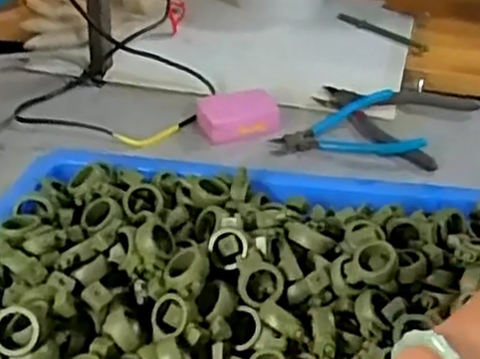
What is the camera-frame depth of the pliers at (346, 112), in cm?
73.3
